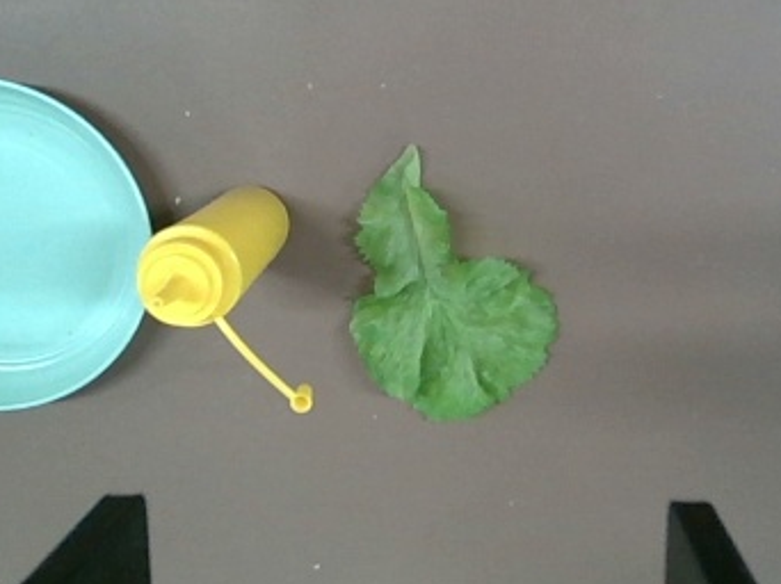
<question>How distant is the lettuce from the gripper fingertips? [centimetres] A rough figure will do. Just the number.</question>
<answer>37</answer>
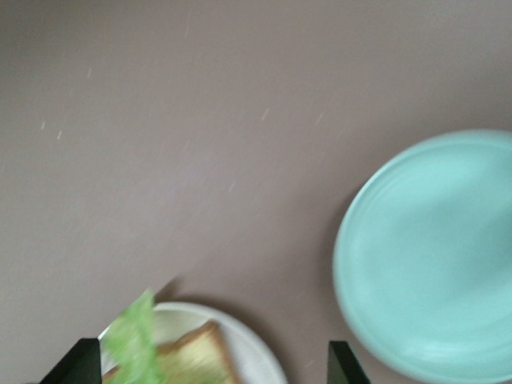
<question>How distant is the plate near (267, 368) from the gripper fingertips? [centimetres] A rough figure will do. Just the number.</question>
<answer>20</answer>
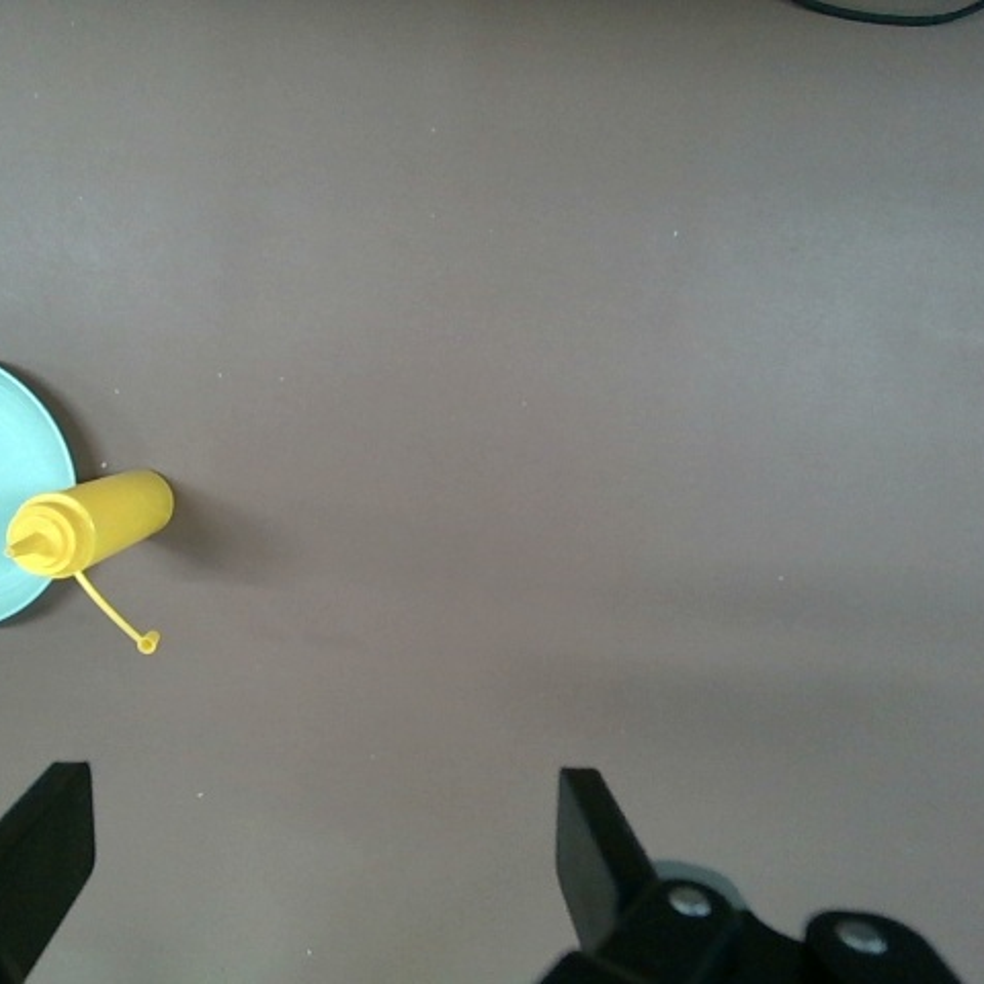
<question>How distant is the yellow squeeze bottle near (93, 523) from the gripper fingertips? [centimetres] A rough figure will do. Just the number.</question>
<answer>29</answer>
